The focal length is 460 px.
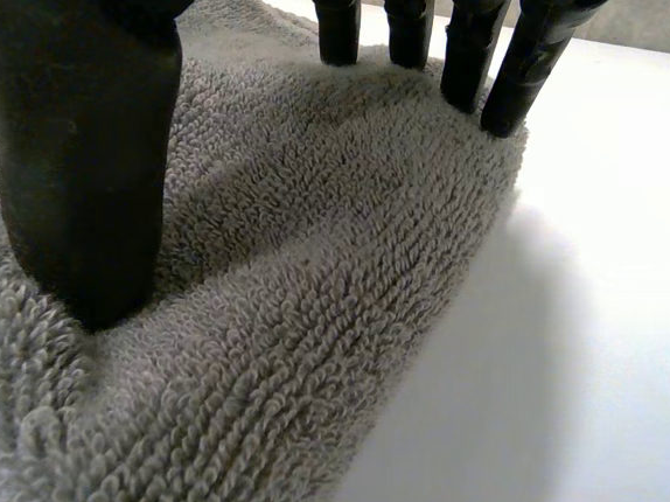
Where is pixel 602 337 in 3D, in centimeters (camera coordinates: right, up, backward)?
(9.7, -3.1, -17.0)

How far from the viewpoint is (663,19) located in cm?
53.7

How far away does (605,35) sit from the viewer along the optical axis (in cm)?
57.9

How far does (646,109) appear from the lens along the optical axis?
0.370m

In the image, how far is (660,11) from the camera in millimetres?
537

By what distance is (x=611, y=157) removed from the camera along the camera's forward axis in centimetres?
29.3

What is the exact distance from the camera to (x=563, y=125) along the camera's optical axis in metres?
0.332

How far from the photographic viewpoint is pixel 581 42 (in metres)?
0.564

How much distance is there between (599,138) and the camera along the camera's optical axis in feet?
1.037

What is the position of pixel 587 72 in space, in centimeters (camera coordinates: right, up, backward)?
(24.6, 17.4, -45.0)

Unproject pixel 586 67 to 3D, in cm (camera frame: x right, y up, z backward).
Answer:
(25.4, 18.6, -46.7)

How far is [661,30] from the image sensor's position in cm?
54.4
